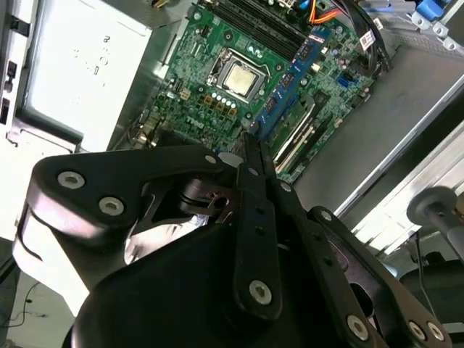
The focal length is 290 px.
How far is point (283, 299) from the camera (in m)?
0.07
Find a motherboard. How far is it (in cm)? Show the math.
Position in the image: (239, 56)
Endpoints: (170, 61), (349, 111)
Span in the image = √((349 − 170)² + (111 − 61)²) = 186 px
True span ≈ 25.1 cm
Distance = focal length × true span / span in the image = 290 × 25.1 / 186 = 39.1 cm
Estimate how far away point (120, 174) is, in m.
0.09
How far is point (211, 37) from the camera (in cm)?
35.3
